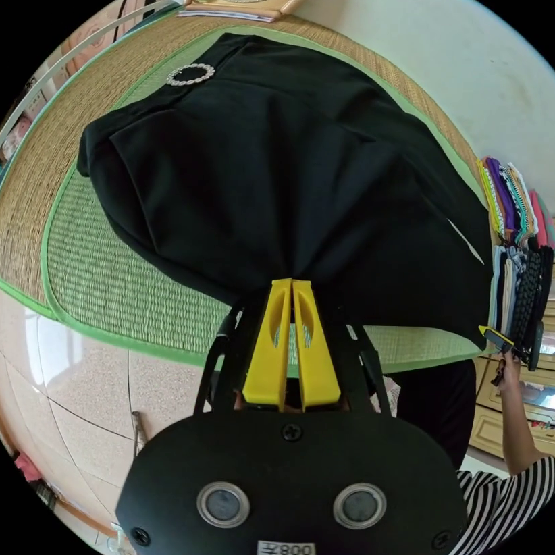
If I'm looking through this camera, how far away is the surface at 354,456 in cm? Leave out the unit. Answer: 3.5
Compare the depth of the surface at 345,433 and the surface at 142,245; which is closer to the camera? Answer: surface at 345,433
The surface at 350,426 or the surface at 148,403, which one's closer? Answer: surface at 350,426
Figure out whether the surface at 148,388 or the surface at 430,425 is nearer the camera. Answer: surface at 430,425
